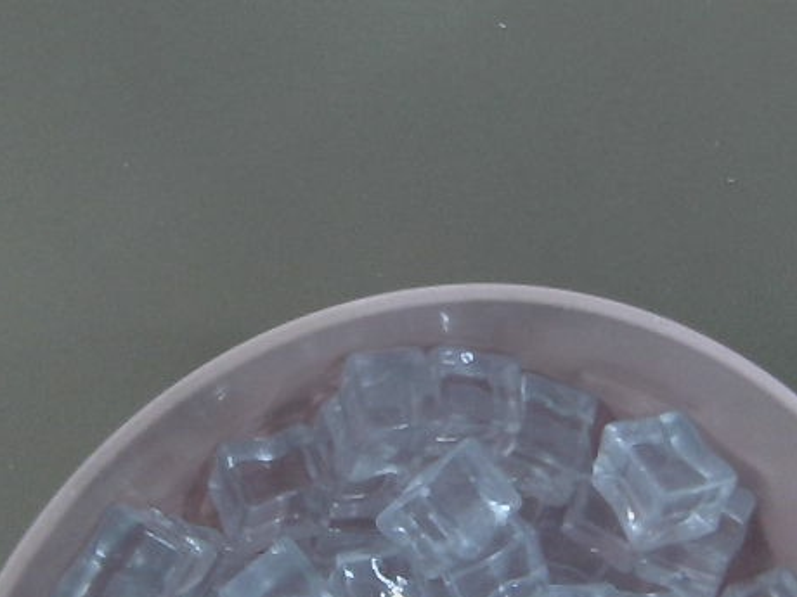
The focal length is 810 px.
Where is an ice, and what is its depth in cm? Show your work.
Position in the image: (666, 485)
Endpoints: (627, 421), (700, 535)
Apparent size = √((700 − 627)² + (535 − 421)²) = 135 px
True size ≈ 3.0 cm
Distance from the camera = focal length × true size ÷ apparent size = 810 × 3.0 ÷ 135 = 18.0 cm
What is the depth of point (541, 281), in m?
0.260
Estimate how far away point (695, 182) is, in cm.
27.2
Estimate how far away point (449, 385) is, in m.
0.192
